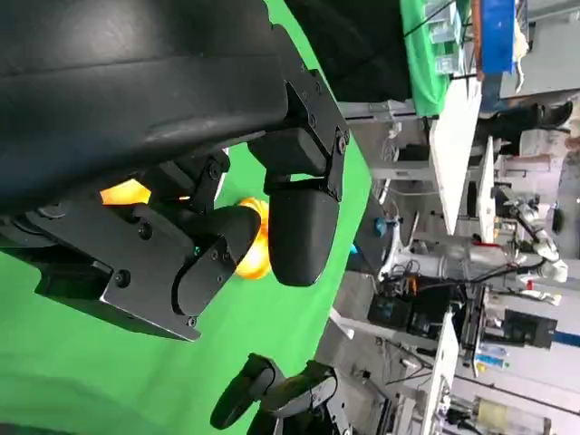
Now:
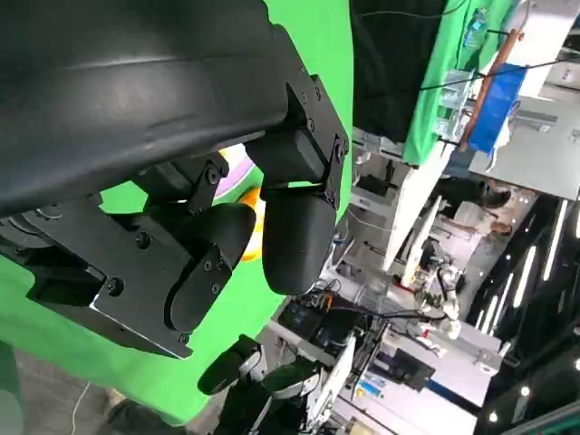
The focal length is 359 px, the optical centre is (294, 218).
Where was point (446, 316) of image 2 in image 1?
[545, 260]
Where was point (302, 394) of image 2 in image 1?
[316, 404]
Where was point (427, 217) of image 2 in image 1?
[484, 164]
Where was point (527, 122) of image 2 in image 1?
[552, 19]
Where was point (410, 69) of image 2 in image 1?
[384, 20]
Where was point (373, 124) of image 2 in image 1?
[370, 92]
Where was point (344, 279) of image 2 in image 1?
[421, 257]
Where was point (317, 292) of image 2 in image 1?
[398, 278]
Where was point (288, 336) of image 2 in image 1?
[380, 332]
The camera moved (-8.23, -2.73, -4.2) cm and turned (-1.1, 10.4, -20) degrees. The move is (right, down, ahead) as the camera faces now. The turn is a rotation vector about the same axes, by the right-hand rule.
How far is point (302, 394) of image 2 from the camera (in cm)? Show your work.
Same point in image 1: (316, 404)
Lens distortion: small
With the camera's turn undone = (316, 404) rotated by (1.1, -10.4, 20) degrees = (187, 384)
Parallax in x = 187 - 302 = -115 px
Pixels from centre = 187 - 294 = -107 px
Depth = (focal length × move right - pixels from centre × move ahead) / parallax = (359 × (-8.23) - (-107) × (-4.2)) / (-115) = (-2954.57 - 449.4) / (-115) = -3403.97 / (-115) = 29.6 cm
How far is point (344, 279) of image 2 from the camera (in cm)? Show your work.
Same point in image 1: (421, 257)
Lens distortion: small
With the camera's turn undone = (421, 257) rotated by (1.1, -10.4, 20) degrees = (334, 277)
Parallax in x = 334 - 344 = -10 px
Pixels from centre = 334 - 294 = 40 px
Depth = (focal length × move right - pixels from centre × move ahead) / parallax = (359 × (-8.23) - 40 × (-4.2)) / (-10) = (-2954.57 - (-168)) / (-10) = -2786.57 / (-10) = 278.7 cm
